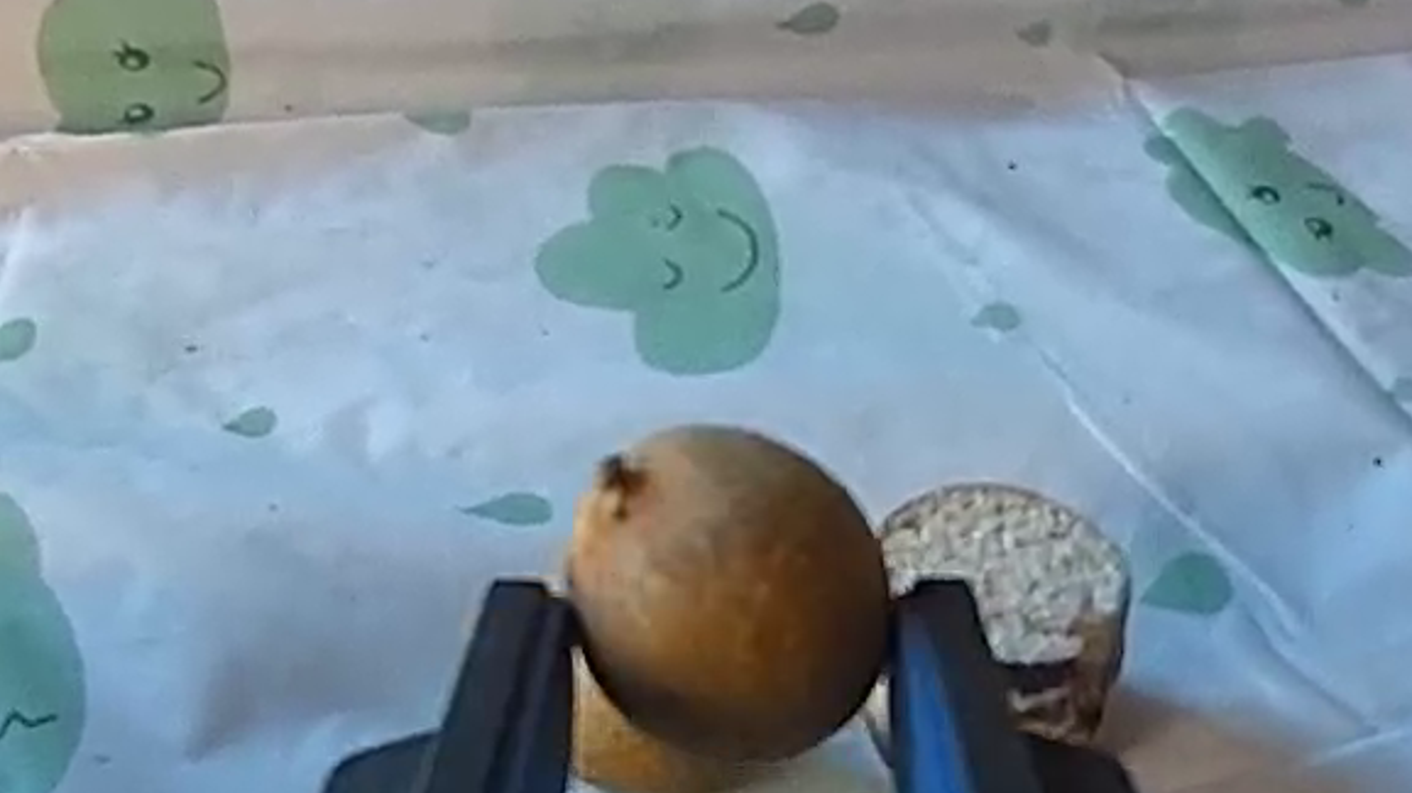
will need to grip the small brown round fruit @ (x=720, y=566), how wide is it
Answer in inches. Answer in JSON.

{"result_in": 0.9}

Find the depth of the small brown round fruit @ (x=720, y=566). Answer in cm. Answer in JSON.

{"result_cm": 11.0}

